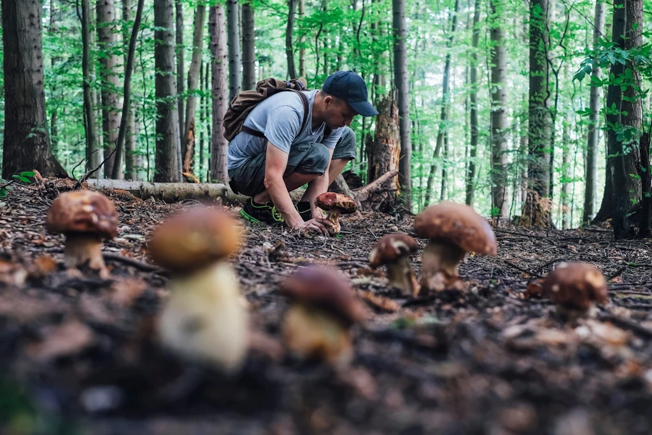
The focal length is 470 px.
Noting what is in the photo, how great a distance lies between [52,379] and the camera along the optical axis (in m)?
1.27

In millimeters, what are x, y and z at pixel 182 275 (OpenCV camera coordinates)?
(-474, 190, 1560)

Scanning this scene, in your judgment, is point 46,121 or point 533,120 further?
point 533,120

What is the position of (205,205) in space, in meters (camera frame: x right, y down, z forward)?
(-1.92, -0.20, 7.50)

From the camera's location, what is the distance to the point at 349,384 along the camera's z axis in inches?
56.0

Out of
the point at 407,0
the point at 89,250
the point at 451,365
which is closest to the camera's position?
the point at 451,365

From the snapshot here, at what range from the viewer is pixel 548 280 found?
2549 millimetres

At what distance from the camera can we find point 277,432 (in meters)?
1.21

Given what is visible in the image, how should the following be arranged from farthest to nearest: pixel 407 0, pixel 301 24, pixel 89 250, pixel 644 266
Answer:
1. pixel 407 0
2. pixel 301 24
3. pixel 644 266
4. pixel 89 250

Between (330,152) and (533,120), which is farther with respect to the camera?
(533,120)

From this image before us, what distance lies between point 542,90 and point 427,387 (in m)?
10.6

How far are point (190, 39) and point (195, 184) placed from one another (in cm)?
2122

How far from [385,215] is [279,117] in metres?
3.42

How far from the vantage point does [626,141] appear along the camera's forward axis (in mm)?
5980

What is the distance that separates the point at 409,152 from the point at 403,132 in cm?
45

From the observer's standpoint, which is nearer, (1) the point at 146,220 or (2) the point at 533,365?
(2) the point at 533,365

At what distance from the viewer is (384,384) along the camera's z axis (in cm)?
149

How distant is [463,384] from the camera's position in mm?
1515

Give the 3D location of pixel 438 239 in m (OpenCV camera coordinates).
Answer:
(0.68, 0.13, 2.85)

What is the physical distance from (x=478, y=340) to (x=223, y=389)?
106 centimetres

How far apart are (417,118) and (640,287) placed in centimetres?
1466

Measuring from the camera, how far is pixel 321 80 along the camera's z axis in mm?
11672

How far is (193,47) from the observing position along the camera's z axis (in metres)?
12.1
